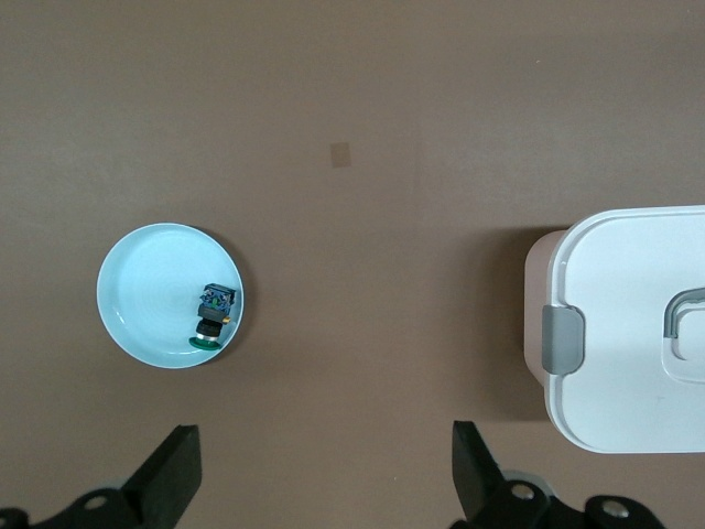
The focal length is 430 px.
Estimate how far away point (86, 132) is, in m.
0.527
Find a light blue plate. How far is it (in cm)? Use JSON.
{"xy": [138, 298], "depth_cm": 54.7}
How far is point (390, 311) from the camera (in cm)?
55.0
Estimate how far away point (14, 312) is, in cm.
55.3
